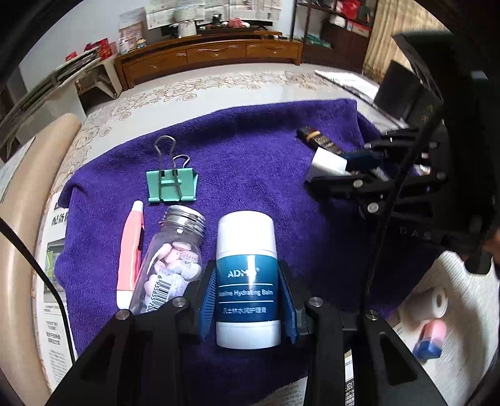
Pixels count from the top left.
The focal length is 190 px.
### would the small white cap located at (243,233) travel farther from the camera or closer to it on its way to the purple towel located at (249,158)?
farther

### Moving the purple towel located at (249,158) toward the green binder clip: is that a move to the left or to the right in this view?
left

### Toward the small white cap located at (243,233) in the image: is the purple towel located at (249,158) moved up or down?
down

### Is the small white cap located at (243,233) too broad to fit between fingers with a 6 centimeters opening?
no

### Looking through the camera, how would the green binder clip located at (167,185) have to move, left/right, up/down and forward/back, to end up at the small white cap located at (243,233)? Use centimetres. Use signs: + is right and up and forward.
6.2, -3.4, -4.0

